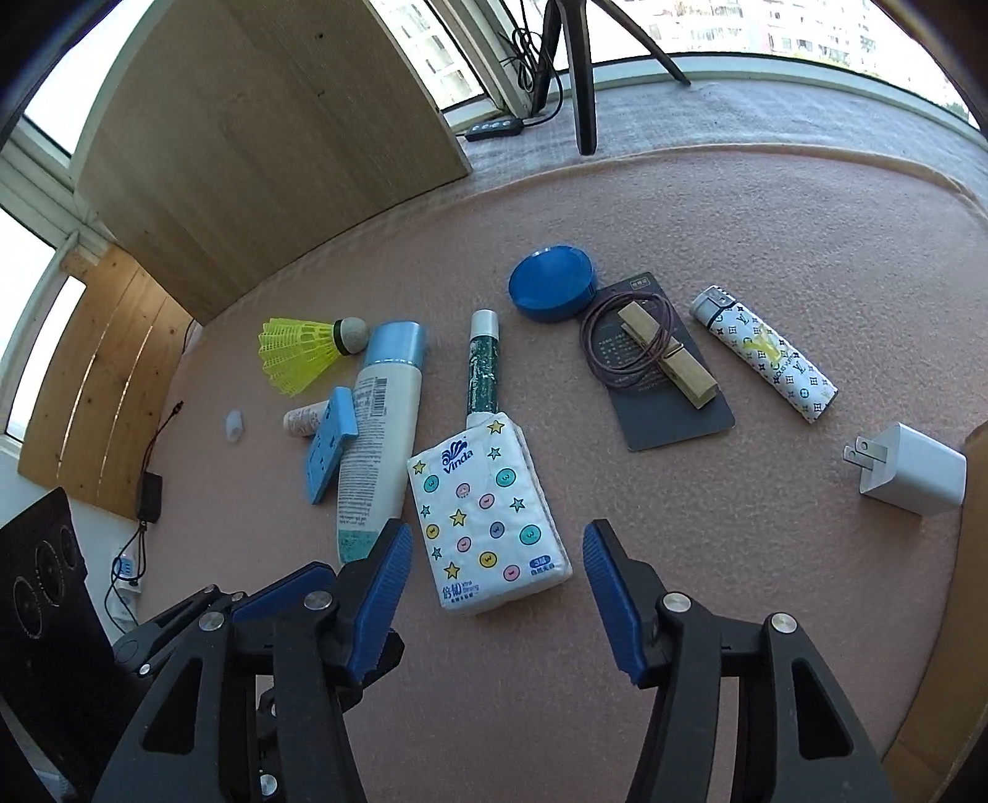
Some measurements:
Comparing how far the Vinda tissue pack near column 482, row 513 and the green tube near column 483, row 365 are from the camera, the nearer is the Vinda tissue pack.
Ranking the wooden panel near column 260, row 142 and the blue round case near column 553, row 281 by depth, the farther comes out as the wooden panel.
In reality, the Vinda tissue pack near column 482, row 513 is 5.5cm wide.
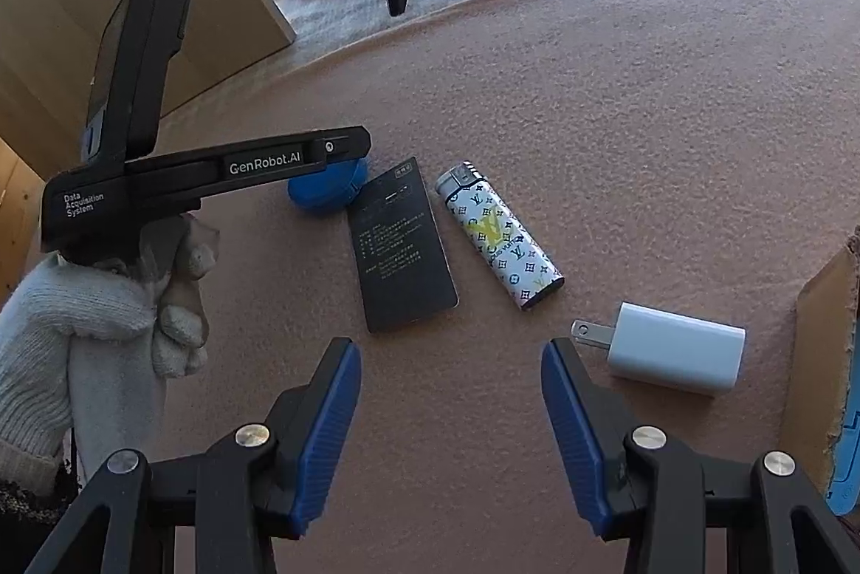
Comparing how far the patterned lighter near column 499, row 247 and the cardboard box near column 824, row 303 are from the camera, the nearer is the cardboard box.
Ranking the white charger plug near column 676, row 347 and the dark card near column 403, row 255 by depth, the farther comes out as the dark card.
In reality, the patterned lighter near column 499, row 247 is 2.3cm wide.
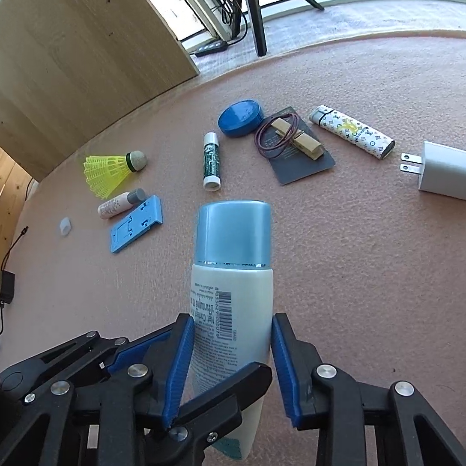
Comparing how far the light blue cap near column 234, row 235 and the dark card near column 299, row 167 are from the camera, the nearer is the light blue cap.
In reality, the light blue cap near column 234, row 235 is 3.3cm wide.
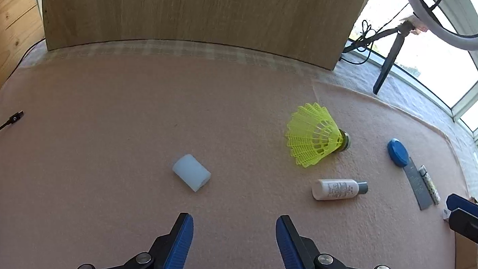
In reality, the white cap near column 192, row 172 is 2.1cm wide.
